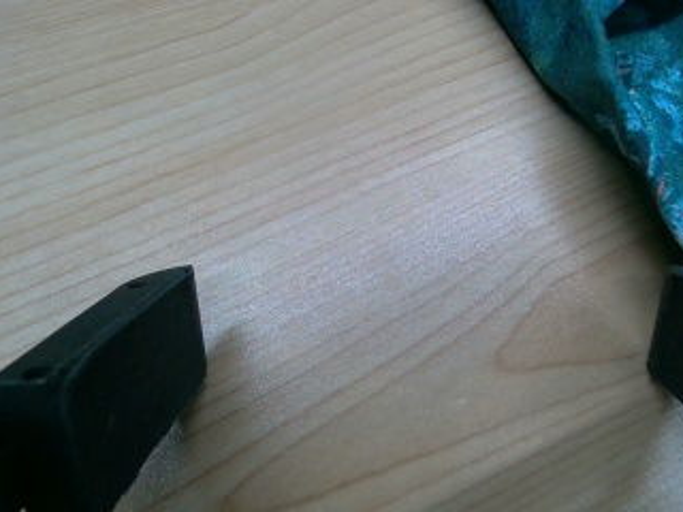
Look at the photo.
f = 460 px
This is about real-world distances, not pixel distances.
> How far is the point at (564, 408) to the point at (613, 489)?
about 16 mm
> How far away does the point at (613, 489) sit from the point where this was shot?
about 82 mm
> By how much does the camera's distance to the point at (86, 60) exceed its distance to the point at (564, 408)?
about 55 mm
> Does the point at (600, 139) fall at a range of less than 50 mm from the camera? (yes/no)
no
